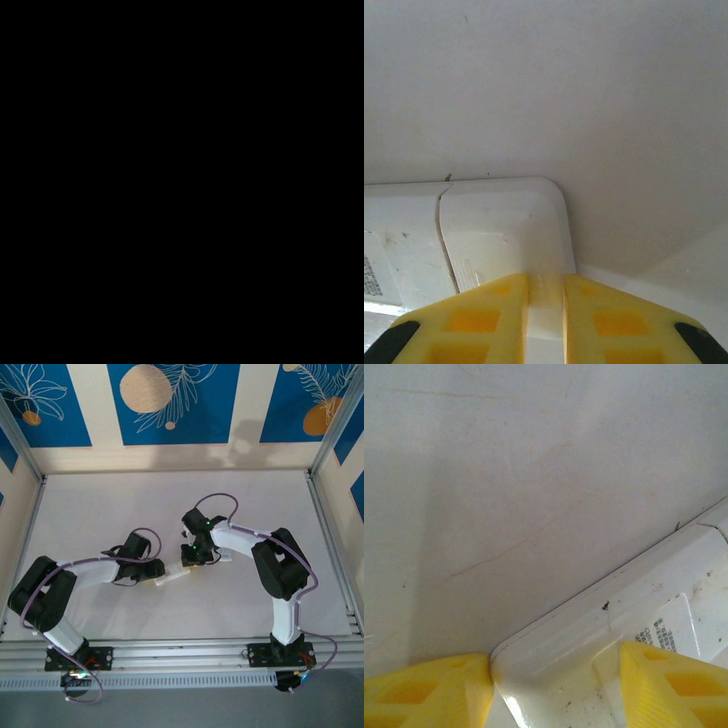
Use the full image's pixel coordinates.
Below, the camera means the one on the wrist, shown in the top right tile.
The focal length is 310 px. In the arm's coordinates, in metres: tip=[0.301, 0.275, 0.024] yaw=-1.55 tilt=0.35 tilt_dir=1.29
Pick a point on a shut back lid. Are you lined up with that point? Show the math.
Shut back lid: at (499, 224)
Spot straight below the gripper: (545, 288)
Error right in the image ≈ -0.015 m
Error up in the image ≈ 0.019 m
Image right, in the arm's axes = (cos(yaw), sin(yaw)) = (cos(-1.55), sin(-1.55)) = (0.021, -1.000)
Image up, in the arm's axes = (-sin(yaw), cos(yaw)) = (1.000, 0.021)
Move = error right · image right + error up · image up = -0.015 · (0.021, -1.000) + 0.019 · (1.000, 0.021) = (0.019, 0.015) m
Target = tip + move = (0.301, 0.275) + (0.019, 0.015) = (0.320, 0.290) m
Distance to move = √(0.019² + 0.015²) = 0.024 m
Lined up (within 0.02 m)? 0.024 ≥ 0.02, so no
